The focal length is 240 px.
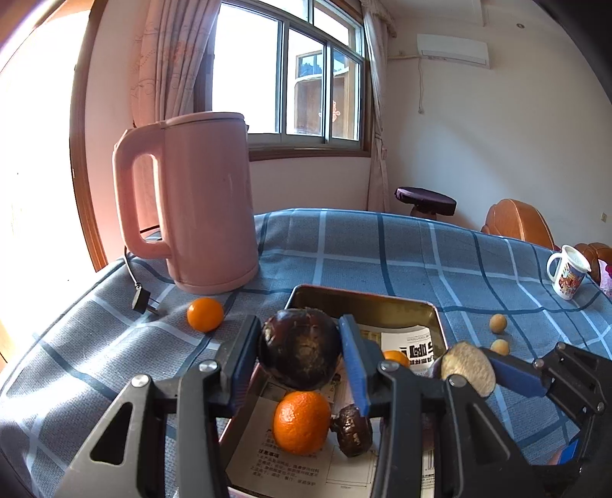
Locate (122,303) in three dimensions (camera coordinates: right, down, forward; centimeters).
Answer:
(-23.1, 5.4, 23.9)

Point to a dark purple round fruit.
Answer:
[300, 354]

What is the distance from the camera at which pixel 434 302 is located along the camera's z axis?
11.18 inches

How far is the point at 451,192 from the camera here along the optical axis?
6.635 ft

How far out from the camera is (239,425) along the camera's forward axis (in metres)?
0.13

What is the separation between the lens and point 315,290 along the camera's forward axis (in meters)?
0.24

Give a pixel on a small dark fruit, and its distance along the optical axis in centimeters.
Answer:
(352, 431), 11.5 centimeters

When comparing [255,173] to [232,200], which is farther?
[255,173]

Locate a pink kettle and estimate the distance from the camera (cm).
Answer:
(191,199), 24.4 cm

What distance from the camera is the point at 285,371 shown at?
9.8cm

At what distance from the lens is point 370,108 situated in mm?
1877

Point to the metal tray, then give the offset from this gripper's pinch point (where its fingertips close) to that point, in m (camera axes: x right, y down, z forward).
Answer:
[367, 303], offset (0.070, 0.007, 0.100)

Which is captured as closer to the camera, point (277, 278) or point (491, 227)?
point (277, 278)

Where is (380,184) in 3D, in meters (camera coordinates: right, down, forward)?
(0.835, -0.806, 2.227)

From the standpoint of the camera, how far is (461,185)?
1923mm

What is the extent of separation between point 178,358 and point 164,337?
0.03 metres

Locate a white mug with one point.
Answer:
[568,272]

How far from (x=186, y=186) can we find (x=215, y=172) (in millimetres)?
38

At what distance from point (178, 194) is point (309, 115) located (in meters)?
1.62

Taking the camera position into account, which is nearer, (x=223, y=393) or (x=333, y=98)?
(x=223, y=393)

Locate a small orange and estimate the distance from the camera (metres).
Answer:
[205,314], 0.225 metres

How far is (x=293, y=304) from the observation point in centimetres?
22.9

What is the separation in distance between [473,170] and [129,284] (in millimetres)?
2700
